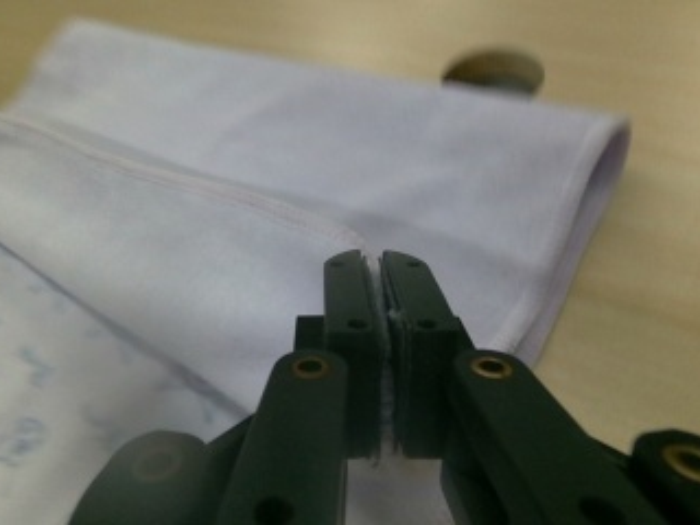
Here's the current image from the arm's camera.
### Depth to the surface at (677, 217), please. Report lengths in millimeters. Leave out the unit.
179

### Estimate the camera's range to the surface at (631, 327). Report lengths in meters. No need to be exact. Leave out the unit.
0.16

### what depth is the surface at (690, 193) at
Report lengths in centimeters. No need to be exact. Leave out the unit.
18

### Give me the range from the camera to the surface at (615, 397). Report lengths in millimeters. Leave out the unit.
151

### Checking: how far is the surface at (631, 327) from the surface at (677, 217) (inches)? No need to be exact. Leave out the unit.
2

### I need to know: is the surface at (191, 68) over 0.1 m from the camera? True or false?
True

